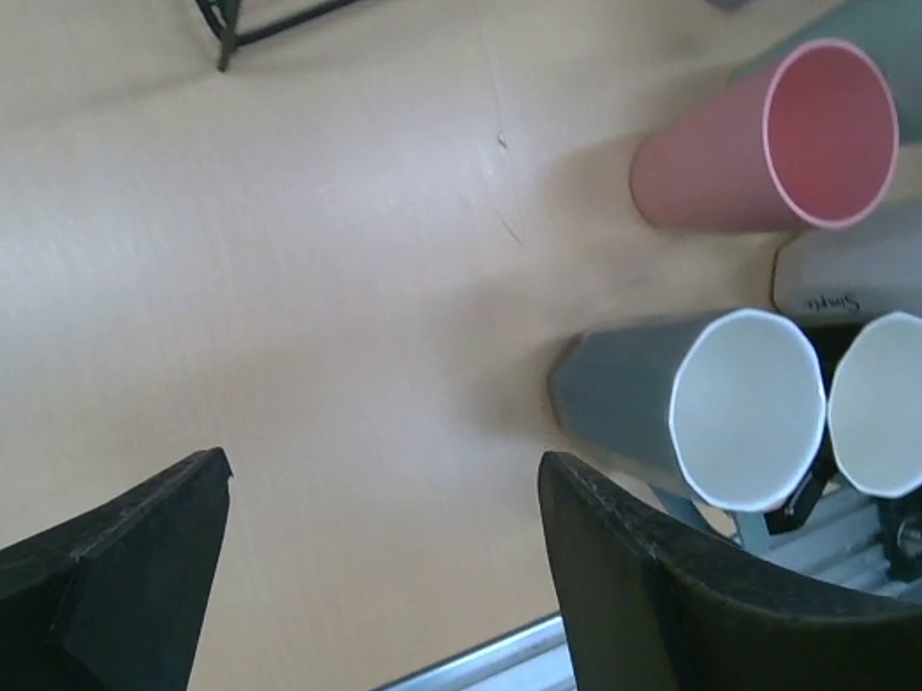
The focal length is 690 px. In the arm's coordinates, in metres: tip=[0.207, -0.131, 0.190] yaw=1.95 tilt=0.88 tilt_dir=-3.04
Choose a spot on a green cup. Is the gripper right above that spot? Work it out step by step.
Green cup: pixel (907, 18)
Spot straight below the gripper: (270, 403)
Gap right in the picture ≈ 0.246 m
Gap up in the picture ≈ 0.161 m
Picture right, in the arm's axes = (cos(yaw), sin(yaw)) = (cos(1.95), sin(1.95)) = (-0.370, 0.929)
Picture up, in the arm's axes = (-sin(yaw), cos(yaw)) = (-0.929, -0.370)
Move = gap right × picture right + gap up × picture up = 0.246 × (-0.370, 0.929) + 0.161 × (-0.929, -0.370) = (-0.241, 0.169) m
New position = tip + move = (0.207, -0.131) + (-0.241, 0.169) = (-0.034, 0.038) m
Length of the move = √((-0.241)² + 0.169²) = 0.294 m
Lined up (within 0.02 m)? 0.294 ≥ 0.02, so no
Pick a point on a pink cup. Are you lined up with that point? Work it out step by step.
Pink cup: pixel (794, 148)
Spot straight below the gripper: (270, 403)
Gap right in the picture ≈ 0.246 m
Gap up in the picture ≈ 0.124 m
Picture right, in the arm's axes = (cos(yaw), sin(yaw)) = (cos(1.95), sin(1.95)) = (-0.370, 0.929)
Picture up, in the arm's axes = (-sin(yaw), cos(yaw)) = (-0.929, -0.370)
Move = gap right × picture right + gap up × picture up = 0.246 × (-0.370, 0.929) + 0.124 × (-0.929, -0.370) = (-0.206, 0.183) m
New position = tip + move = (0.207, -0.131) + (-0.206, 0.183) = (0.001, 0.052) m
Length of the move = √((-0.206)² + 0.183²) = 0.276 m
Lined up (within 0.02 m)? 0.276 ≥ 0.02, so no
